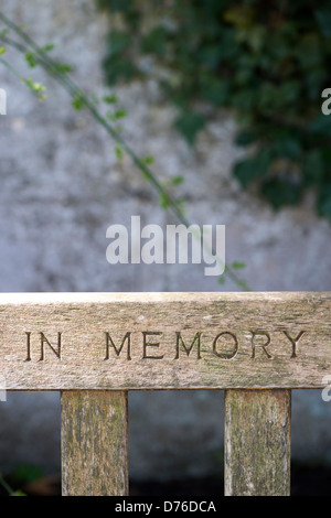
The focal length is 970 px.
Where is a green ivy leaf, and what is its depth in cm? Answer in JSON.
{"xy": [190, 125], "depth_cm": 134.0}
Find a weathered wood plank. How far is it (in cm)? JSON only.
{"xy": [94, 443], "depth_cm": 78.8}
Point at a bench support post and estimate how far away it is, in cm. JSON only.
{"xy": [257, 442], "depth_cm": 78.8}
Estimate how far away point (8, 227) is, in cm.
137.5
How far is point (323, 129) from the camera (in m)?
1.284
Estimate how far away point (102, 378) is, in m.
0.776
